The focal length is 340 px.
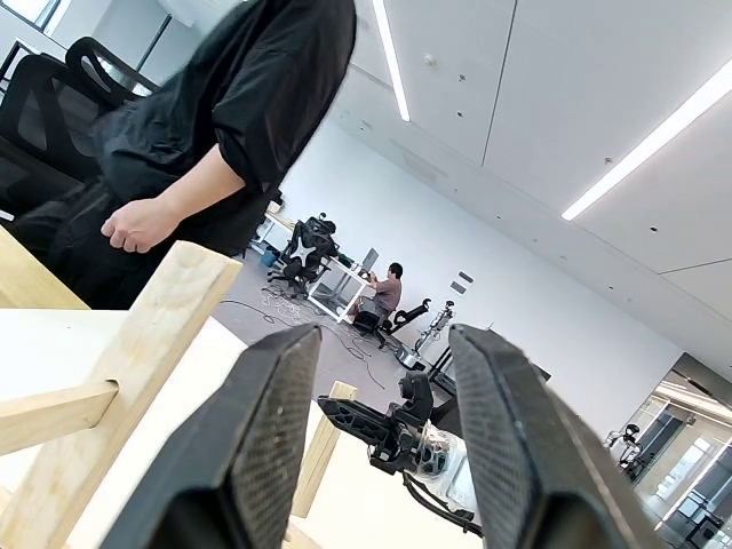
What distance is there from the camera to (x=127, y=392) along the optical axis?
0.199m

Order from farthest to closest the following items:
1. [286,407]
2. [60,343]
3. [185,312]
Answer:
[60,343], [185,312], [286,407]

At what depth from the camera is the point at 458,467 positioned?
34.5 cm

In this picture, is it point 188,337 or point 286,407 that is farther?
point 188,337

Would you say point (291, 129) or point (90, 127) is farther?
point (90, 127)

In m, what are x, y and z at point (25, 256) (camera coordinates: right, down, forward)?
(-0.599, -0.077, 0.584)

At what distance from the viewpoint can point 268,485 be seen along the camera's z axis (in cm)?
6.5

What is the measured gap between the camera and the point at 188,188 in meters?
0.706

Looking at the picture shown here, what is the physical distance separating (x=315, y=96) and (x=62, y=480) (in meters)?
0.790

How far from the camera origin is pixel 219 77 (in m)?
0.733

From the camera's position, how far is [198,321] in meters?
0.205

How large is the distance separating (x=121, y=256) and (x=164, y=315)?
2.388ft

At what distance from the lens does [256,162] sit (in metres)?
0.722

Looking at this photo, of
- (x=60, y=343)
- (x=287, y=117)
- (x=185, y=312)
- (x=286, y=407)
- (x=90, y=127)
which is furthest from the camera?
(x=90, y=127)

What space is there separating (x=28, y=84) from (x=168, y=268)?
4.146 feet

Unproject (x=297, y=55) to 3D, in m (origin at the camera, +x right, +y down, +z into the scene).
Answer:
(-0.163, -0.501, 0.706)

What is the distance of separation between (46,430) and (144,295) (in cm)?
8.0

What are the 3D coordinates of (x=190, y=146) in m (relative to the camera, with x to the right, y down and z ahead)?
(-0.402, -0.332, 0.744)

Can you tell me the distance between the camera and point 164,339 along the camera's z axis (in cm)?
20.0

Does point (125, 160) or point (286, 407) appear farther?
point (125, 160)

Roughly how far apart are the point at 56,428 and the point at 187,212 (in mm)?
645

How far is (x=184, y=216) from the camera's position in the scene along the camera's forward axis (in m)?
0.722

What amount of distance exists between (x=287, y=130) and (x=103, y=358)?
2.208 ft
